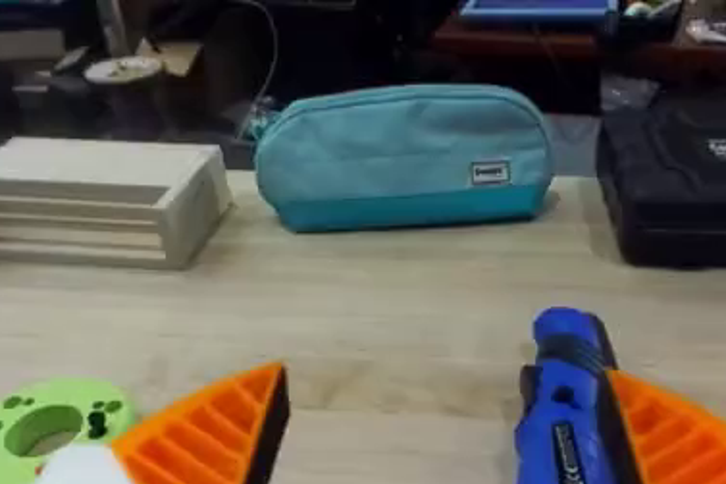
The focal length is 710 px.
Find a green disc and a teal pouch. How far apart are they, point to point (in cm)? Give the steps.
Green disc: pixel (37, 421), depth ~ 38.5 cm
Teal pouch: pixel (416, 155), depth ~ 55.2 cm
Offset across the image ~ 27.8 cm
Depth offset = 55.2 - 38.5 = 16.7 cm
Straight-line distance = sqrt(offset across the image**2 + depth offset**2) = sqrt(27.8**2 + 16.7**2) = 32.4 cm
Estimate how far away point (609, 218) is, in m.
0.582
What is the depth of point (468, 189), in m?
0.563
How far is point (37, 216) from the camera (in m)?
0.545
